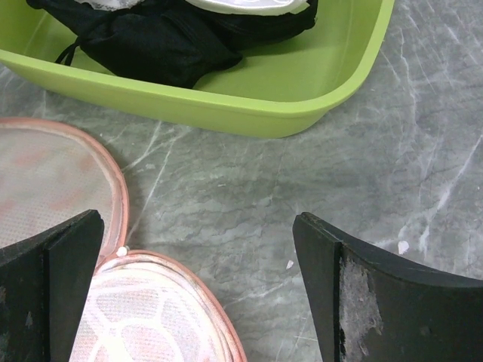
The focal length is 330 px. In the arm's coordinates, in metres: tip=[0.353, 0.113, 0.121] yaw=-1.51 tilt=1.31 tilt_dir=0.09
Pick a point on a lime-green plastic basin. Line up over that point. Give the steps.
Lime-green plastic basin: at (318, 62)
Where the gripper would land: (218, 265)
Gap right in the picture ≈ 0.100 m
Gap up in the picture ≈ 0.188 m
Picture right, in the arm's axes = (cos(yaw), sin(yaw)) = (cos(-1.51), sin(-1.51)) = (0.061, -0.998)
Picture up, in the arm's axes = (-sin(yaw), cos(yaw)) = (0.998, 0.061)
Move = gap right · picture right + gap up · picture up = 0.100 · (0.061, -0.998) + 0.188 · (0.998, 0.061) = (0.194, -0.088) m
Goal = tip + move = (0.353, 0.113) + (0.194, -0.088) = (0.547, 0.025) m
Length of the move = √(0.194² + (-0.088)²) = 0.213 m
Lined up to begin with (within 0.02 m)? 0.213 ≥ 0.02, so no
